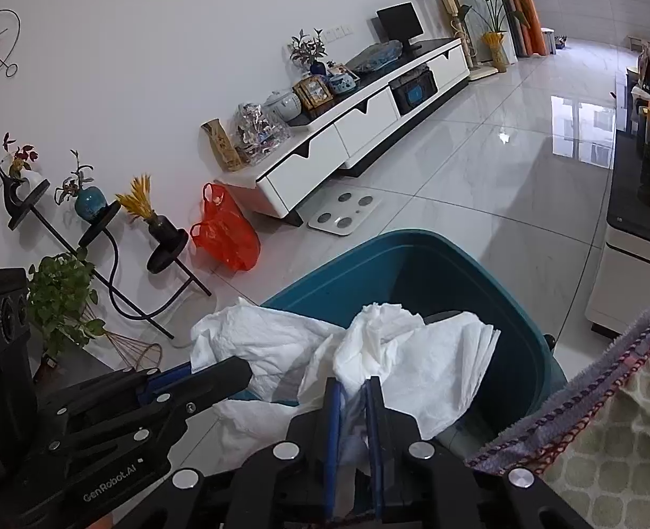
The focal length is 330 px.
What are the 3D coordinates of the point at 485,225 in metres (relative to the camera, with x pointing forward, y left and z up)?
(1.108, -0.594, 0.160)

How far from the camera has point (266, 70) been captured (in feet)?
5.00

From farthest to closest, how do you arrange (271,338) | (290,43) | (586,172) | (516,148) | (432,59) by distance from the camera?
(432,59) → (290,43) → (516,148) → (586,172) → (271,338)

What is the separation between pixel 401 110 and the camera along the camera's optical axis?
1.74m

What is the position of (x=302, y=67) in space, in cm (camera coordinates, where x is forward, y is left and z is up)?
(165.0, 14.6, 115.2)

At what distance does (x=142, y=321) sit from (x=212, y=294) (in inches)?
15.72

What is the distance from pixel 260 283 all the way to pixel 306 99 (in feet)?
3.20

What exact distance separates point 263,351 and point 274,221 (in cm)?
160.6

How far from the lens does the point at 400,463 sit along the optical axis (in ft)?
0.23

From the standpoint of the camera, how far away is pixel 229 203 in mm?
1508

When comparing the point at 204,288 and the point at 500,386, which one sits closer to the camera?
the point at 500,386

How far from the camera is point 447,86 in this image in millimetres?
1970

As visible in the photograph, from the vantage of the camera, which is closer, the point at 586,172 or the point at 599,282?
the point at 599,282

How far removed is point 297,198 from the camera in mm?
1532

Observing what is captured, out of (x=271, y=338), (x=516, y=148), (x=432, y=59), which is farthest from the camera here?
(x=432, y=59)

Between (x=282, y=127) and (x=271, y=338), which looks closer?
(x=271, y=338)

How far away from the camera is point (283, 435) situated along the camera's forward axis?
107mm

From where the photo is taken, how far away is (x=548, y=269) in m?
0.87

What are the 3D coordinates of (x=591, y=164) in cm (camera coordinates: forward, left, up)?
(106.5, -119.1, 50.8)

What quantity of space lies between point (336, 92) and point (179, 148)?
0.85 m

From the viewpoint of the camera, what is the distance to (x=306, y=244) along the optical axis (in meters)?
1.47

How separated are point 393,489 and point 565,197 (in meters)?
1.38

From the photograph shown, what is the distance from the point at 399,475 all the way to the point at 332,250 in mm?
1303
